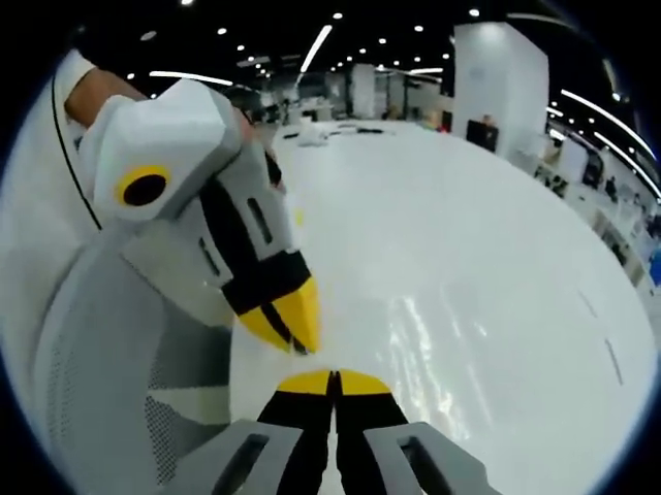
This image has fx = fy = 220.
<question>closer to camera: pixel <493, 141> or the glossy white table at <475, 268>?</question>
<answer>the glossy white table at <475, 268></answer>
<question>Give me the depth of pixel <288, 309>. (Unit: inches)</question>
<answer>about 5.2 in</answer>
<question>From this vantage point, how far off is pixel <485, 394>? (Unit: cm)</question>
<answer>about 13.8 cm</answer>
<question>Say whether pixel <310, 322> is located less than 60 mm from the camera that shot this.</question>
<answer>no</answer>
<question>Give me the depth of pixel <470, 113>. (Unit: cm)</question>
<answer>about 178.1 cm</answer>
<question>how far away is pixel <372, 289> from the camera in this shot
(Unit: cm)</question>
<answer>about 24.2 cm</answer>
